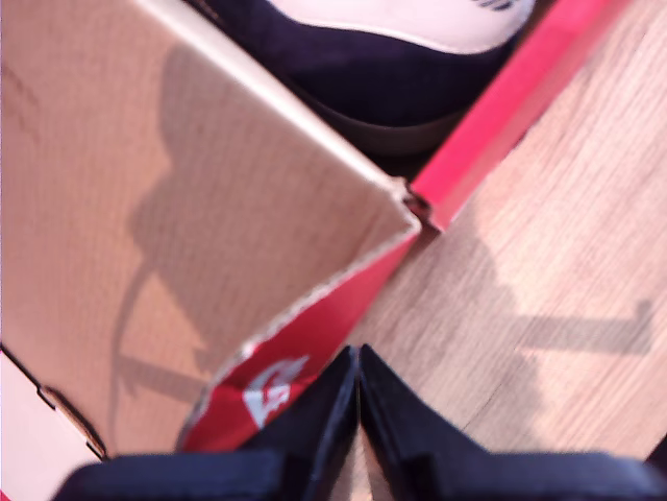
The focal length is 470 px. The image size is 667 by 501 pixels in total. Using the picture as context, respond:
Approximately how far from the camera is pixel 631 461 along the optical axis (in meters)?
0.056

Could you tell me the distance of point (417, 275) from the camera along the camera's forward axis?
7.69 inches

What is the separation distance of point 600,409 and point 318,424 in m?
0.138

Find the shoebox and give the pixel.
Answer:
(344, 303)

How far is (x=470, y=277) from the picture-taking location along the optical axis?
0.190 meters

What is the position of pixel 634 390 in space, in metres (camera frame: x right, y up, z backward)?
(0.107, -0.049, -0.176)

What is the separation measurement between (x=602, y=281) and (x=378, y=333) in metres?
0.088

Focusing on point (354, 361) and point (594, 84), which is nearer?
point (354, 361)

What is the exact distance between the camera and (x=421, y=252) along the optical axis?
0.639 ft

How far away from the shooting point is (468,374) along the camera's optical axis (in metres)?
0.190

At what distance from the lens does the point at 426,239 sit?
0.194m

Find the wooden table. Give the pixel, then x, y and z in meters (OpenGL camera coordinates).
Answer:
(563, 262), at (0.084, -0.001, -0.182)

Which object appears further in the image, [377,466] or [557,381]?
[557,381]

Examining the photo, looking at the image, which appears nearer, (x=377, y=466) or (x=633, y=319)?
(x=377, y=466)

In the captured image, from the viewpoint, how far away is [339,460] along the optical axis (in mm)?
97

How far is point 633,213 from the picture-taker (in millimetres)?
176

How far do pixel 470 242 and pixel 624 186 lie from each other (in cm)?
5.9

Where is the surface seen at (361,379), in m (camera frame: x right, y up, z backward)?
(0.004, -0.028, -0.112)

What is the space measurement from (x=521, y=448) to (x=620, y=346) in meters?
0.054
